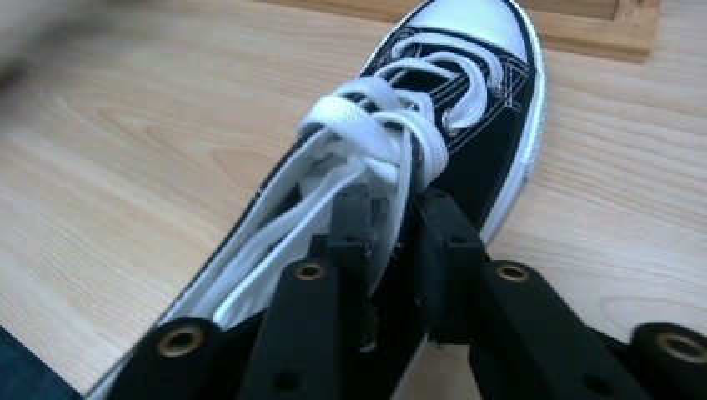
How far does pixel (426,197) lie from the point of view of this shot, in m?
Roughly 0.094 meters.

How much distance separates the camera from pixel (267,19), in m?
The camera is 0.282 meters from pixel (267,19).

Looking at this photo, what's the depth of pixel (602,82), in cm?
Its depth is about 19.9 centimeters.

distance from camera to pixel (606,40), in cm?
20.4 centimeters or so.

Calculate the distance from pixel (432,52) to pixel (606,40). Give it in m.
My estimate is 0.130 meters.

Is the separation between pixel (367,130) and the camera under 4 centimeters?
no

